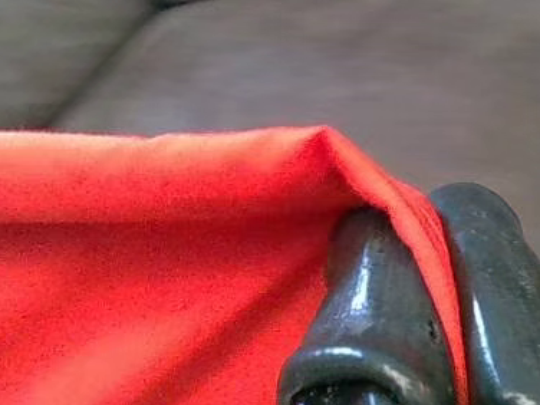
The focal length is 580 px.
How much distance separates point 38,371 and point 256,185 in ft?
0.192

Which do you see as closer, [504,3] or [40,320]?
[40,320]

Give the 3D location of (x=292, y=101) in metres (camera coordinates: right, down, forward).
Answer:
(0.017, -0.080, 0.452)

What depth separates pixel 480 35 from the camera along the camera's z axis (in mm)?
432

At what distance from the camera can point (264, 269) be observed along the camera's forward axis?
0.087 metres

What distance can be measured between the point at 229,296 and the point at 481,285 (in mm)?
42

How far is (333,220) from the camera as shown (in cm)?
7.7

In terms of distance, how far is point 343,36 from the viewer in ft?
1.596

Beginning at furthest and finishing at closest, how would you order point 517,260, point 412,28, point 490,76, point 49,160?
1. point 412,28
2. point 490,76
3. point 49,160
4. point 517,260

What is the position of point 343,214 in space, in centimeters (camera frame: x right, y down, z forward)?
(1.0, 0.2, 7.5)

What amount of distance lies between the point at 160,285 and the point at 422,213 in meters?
0.046

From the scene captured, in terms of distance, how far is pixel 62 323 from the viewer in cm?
10.4

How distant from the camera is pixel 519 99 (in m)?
0.378

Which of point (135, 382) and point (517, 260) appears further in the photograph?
point (135, 382)

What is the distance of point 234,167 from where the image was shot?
0.245 ft

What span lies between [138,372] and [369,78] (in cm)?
37.4

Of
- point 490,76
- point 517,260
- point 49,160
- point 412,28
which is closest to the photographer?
point 517,260

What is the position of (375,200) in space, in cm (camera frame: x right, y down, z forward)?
(1.3, 0.0, 7.0)

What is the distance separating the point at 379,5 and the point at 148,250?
46.4 centimetres

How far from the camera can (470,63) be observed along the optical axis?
41.3 cm

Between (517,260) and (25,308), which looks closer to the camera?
(517,260)

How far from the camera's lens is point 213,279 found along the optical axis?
9.2 cm
